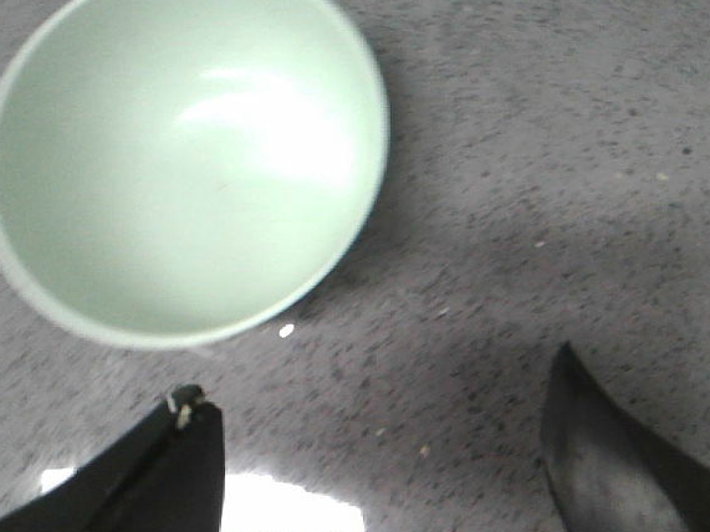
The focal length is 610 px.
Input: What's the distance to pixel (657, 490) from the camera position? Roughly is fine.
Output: 3in or so.
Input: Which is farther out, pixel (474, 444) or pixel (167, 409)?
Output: Pixel (474, 444), it's more distant.
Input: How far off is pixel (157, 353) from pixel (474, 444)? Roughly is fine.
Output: roughly 5in
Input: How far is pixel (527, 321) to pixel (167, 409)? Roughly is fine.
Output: Straight line: 7in.
